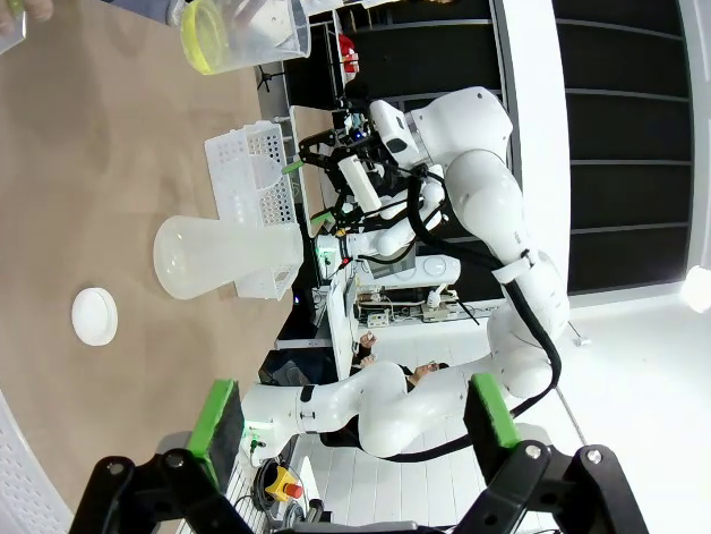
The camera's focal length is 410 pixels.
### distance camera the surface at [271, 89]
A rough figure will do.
It's 149 inches away.

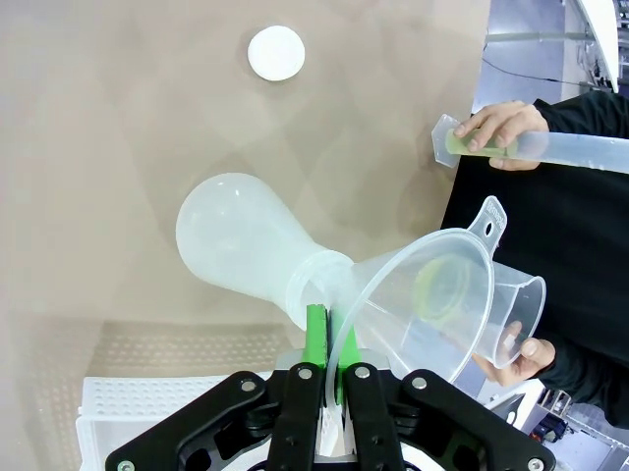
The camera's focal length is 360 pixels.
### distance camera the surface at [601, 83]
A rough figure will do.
It's 116 inches away.

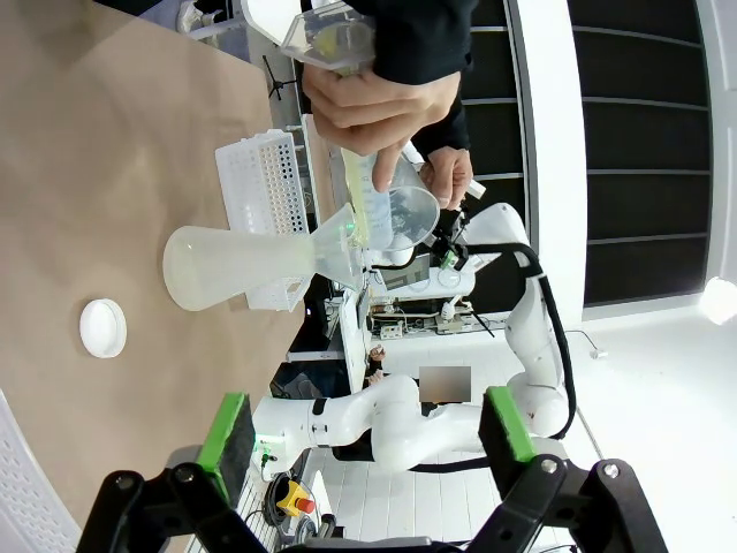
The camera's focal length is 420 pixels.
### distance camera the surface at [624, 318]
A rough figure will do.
It's 184 inches away.

